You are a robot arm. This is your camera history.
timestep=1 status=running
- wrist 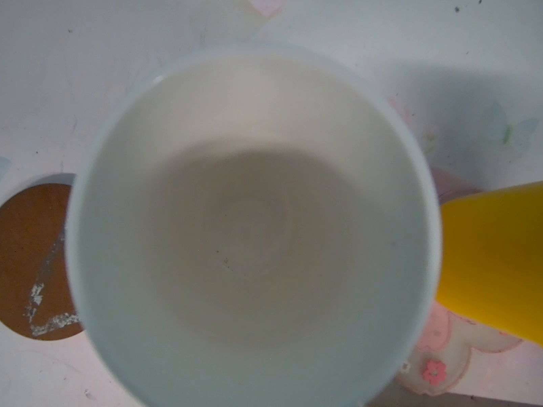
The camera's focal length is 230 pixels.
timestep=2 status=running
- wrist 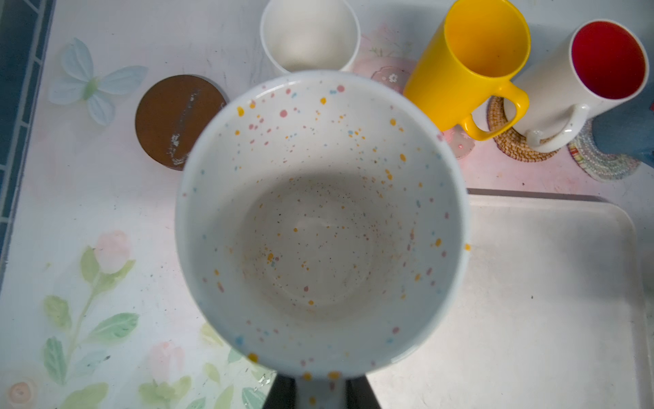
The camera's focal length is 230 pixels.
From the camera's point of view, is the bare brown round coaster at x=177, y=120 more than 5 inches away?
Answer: yep
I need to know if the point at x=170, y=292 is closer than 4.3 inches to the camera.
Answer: nope
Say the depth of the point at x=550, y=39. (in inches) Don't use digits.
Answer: thirteen inches
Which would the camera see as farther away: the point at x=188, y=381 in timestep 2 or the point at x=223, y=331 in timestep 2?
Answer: the point at x=188, y=381 in timestep 2
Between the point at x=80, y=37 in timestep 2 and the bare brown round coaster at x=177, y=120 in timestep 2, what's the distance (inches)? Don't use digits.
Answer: six inches
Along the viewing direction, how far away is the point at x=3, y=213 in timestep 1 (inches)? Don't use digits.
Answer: six inches
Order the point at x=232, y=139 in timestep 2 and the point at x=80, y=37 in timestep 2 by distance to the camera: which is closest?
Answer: the point at x=232, y=139 in timestep 2
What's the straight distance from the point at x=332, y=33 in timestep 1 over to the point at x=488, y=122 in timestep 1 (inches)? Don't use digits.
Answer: six inches
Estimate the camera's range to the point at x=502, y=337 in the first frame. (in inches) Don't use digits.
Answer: eight inches
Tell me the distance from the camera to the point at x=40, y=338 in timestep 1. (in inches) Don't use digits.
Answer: six inches
